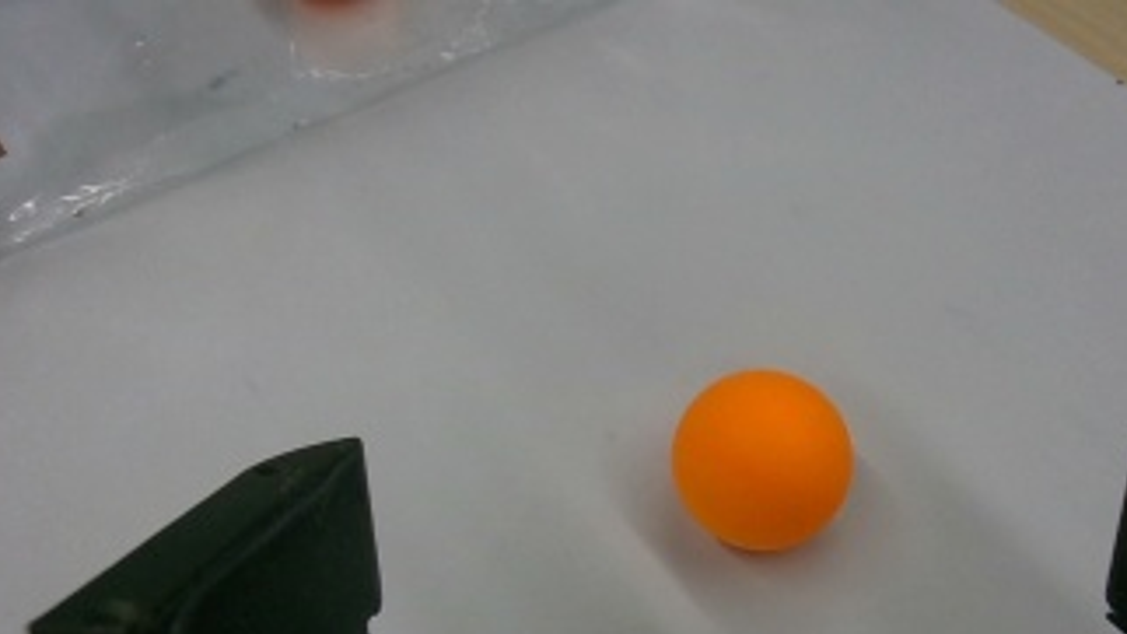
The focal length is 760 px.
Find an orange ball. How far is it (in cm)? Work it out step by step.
Pixel: (764, 460)
Edges: (764, 369), (764, 551)
Apparent size = 551 - 369 = 182 px
Real size ≈ 3.9 cm
Distance from the camera = focal length · real size / apparent size = 760 · 3.9 / 182 = 16.3 cm
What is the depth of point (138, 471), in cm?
17.9
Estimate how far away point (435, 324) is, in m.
0.205
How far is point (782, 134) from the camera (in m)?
0.250
